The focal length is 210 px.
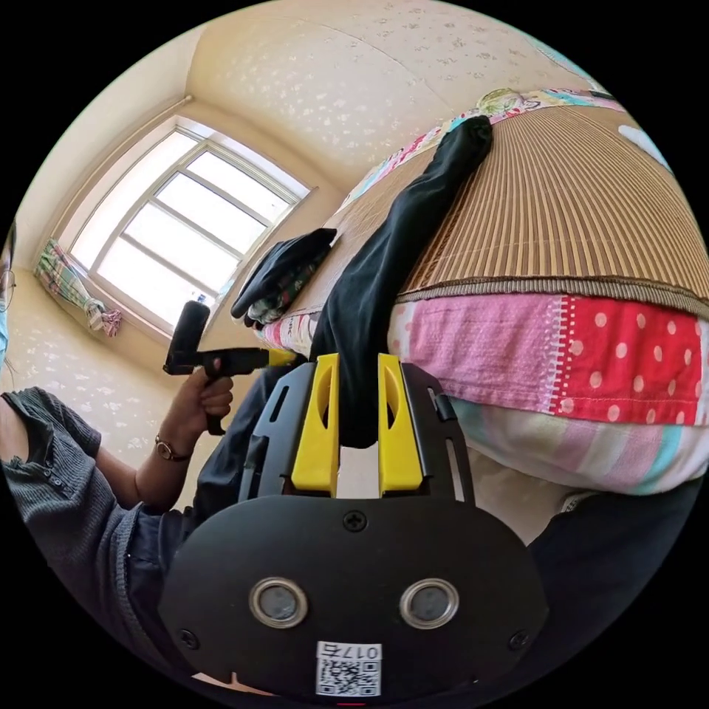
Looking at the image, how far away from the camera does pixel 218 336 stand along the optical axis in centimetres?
146.1

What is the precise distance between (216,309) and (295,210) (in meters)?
1.133

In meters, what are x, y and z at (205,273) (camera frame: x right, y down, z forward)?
(-1.316, -0.773, 1.447)

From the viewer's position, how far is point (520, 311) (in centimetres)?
10.3

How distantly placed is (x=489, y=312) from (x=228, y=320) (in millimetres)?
1784

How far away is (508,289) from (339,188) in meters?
2.376

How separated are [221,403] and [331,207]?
214.0 centimetres

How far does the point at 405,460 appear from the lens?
0.065m

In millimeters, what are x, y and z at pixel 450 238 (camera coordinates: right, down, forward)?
(103, -132, 187)

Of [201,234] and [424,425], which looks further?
[201,234]

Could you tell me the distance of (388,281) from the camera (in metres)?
0.207

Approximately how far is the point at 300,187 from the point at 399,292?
7.257 ft

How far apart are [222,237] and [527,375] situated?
2.220 metres

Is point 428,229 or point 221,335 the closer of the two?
point 428,229

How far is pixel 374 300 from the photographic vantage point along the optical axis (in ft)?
0.674

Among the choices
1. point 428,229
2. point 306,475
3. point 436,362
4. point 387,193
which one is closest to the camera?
point 306,475

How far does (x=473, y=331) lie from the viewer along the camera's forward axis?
132 millimetres

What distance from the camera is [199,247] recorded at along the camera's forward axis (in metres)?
1.373

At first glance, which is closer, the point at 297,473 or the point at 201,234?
the point at 297,473

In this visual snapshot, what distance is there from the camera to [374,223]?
1.440 feet

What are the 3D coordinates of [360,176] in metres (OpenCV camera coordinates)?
(0.045, -1.724, 1.469)

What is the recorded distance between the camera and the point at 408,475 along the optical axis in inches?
2.38

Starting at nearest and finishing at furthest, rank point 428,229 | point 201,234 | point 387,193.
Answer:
point 428,229, point 387,193, point 201,234
